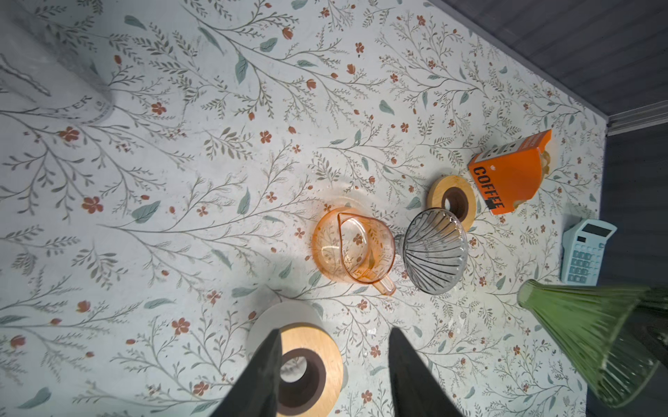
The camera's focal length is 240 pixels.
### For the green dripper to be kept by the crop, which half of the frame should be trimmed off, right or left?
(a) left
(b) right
a

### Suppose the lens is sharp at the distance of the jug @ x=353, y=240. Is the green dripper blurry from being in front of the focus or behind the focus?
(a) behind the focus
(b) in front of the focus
b

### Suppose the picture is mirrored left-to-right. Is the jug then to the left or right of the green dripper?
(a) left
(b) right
b

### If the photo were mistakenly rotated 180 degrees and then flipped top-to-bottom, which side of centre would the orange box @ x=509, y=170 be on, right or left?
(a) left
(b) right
a

